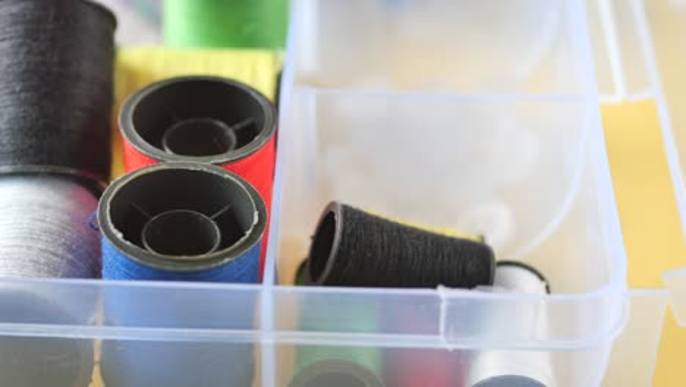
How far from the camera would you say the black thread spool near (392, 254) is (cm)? 23.6
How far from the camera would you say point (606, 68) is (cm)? 27.7
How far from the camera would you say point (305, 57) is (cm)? 29.5
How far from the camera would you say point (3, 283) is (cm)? 22.0
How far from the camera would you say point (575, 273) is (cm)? 25.6
